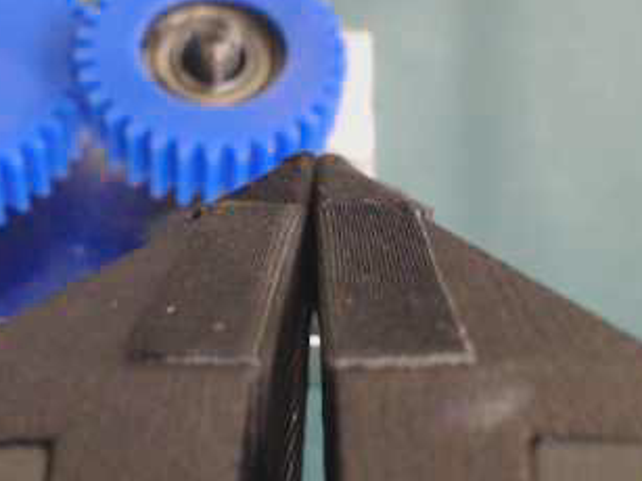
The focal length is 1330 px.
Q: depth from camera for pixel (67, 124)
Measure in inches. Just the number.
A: 11.9
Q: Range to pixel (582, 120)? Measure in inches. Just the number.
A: 15.6
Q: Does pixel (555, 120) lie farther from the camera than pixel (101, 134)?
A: Yes
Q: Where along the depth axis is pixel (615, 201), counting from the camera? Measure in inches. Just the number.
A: 15.0
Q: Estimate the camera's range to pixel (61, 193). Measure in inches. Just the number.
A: 13.4
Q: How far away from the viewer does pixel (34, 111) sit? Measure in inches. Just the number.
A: 11.7
